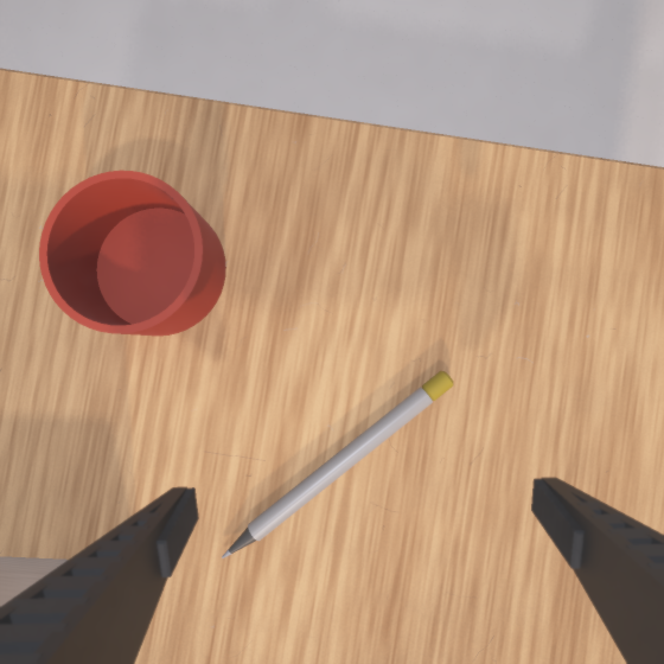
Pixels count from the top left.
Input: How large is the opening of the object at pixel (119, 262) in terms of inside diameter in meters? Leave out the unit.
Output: 0.049
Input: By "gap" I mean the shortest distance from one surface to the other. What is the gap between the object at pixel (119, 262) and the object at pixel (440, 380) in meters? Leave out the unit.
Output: 0.074
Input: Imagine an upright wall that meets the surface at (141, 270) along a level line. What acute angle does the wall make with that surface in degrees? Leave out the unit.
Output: 90
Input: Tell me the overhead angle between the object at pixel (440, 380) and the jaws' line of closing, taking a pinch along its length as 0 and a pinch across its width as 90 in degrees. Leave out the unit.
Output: 37
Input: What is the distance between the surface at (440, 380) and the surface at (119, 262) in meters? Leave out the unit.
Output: 0.134
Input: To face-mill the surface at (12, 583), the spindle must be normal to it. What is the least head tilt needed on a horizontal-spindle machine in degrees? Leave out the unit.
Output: 0
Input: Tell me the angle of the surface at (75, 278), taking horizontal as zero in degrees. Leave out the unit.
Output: 89
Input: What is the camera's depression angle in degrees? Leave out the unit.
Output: 87
